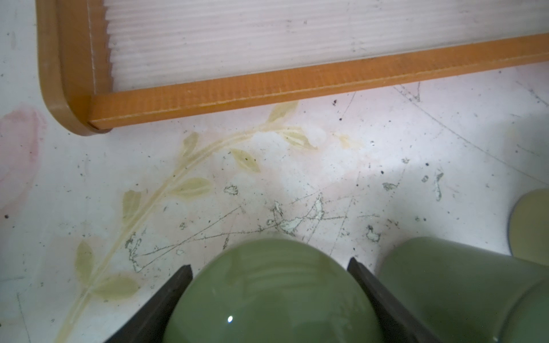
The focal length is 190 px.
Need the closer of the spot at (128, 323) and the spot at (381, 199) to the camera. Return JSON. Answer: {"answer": "spot at (128, 323)"}
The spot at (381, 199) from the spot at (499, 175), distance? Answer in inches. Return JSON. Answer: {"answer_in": 4.1}
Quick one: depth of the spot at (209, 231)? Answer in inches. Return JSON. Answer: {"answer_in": 5.5}
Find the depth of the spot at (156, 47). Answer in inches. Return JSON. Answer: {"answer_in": 5.8}
